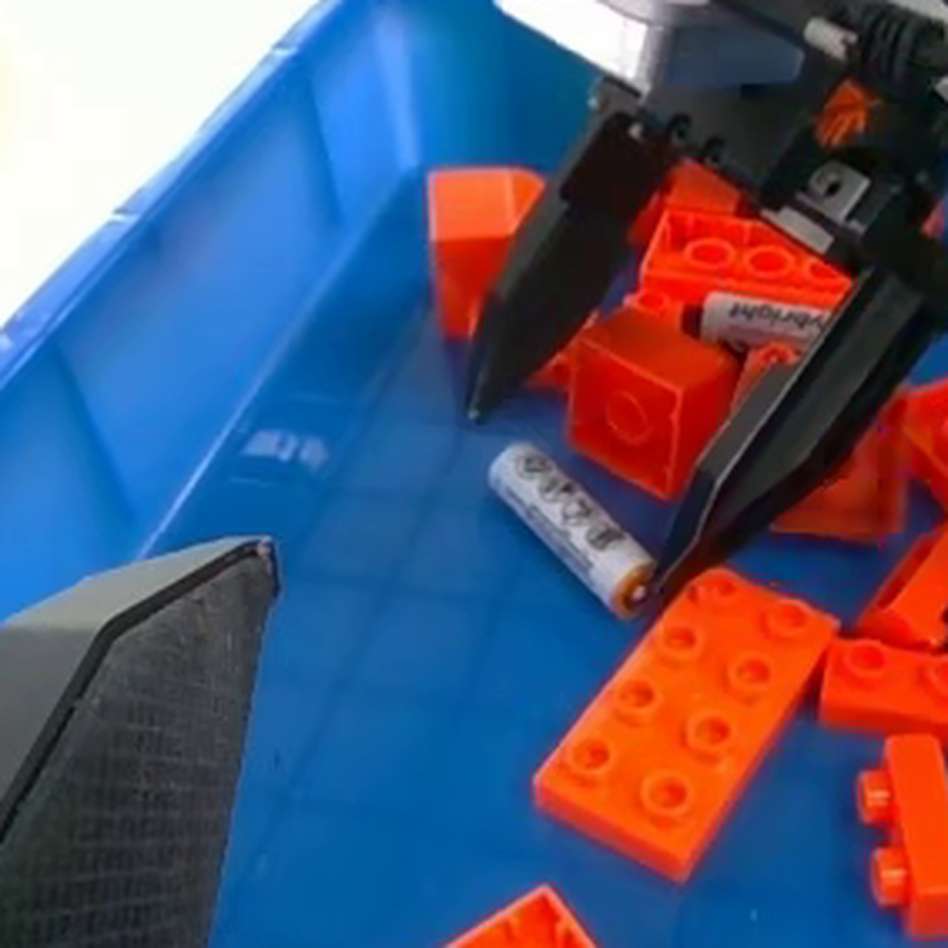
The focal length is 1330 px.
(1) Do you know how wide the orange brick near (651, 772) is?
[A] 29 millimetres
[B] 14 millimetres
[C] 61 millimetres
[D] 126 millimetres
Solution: [A] 29 millimetres
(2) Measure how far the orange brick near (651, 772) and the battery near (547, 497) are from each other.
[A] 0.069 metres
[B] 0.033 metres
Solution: [A] 0.069 metres
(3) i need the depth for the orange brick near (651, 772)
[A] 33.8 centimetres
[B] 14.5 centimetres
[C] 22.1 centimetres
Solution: [C] 22.1 centimetres
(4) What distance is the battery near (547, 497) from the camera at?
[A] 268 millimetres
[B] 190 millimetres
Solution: [A] 268 millimetres
